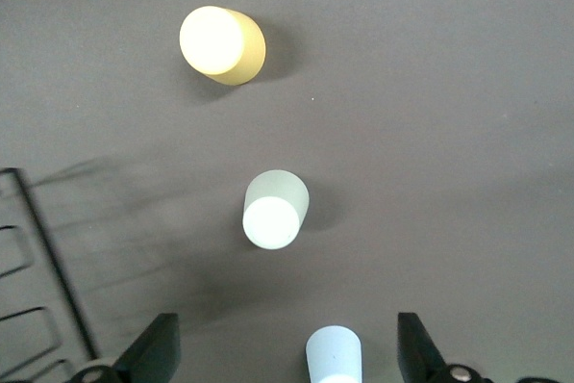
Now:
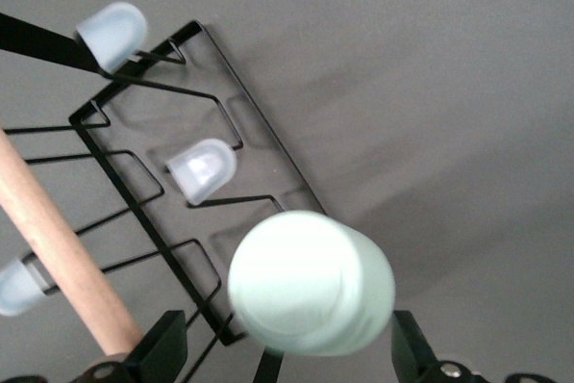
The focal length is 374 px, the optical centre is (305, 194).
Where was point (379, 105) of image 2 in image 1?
[158, 201]
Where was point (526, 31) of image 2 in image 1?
[253, 178]
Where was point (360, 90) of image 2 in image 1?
[147, 190]
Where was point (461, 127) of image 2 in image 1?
[209, 224]
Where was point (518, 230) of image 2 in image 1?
[238, 288]
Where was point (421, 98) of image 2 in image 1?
[185, 203]
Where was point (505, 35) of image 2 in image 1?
[240, 177]
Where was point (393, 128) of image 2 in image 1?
[166, 216]
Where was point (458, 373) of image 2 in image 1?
on the gripper
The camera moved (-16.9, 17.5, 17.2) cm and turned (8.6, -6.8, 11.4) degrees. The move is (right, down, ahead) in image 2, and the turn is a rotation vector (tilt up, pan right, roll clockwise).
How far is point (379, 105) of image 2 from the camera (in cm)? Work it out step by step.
Match in image 1: (158, 201)
Lens distortion: small
With the camera's turn undone = (158, 201) rotated by (-8.6, 6.8, -11.4) degrees = (214, 280)
Parallax in y = 280 - 105 = 175 px
Pixels from centre = 280 - 194 = 86 px
Depth = (focal length * move down - pixels from centre * move ahead) / parallax = (374 * 17.5 - 86 * 17.2) / 175 = (6545 - 1479.2) / 175 = 5065.8 / 175 = 28.9 cm
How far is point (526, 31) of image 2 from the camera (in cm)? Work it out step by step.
Match in image 1: (253, 178)
Lens distortion: small
With the camera's turn undone = (253, 178) rotated by (-8.6, 6.8, -11.4) degrees = (301, 240)
Parallax in x = 301 - 526 = -225 px
Pixels from centre = 301 - 305 = -4 px
Depth = (focal length * move right - pixels from centre * move ahead) / parallax = (374 * (-16.9) - (-4) * 17.2) / (-225) = (-6320.6 - (-68.8)) / (-225) = -6251.8 / (-225) = 27.8 cm
